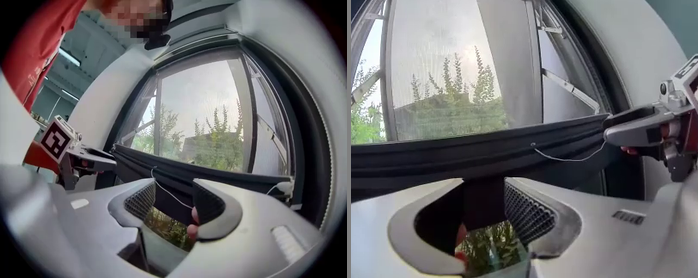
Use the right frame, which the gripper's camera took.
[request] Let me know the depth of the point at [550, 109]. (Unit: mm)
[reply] 615
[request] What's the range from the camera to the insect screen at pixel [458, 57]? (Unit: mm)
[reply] 394
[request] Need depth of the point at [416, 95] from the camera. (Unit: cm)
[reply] 34.2
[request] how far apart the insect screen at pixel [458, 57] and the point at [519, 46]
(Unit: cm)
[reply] 30.0
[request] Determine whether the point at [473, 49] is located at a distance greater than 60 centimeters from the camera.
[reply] No.
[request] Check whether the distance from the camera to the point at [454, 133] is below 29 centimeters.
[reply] No.
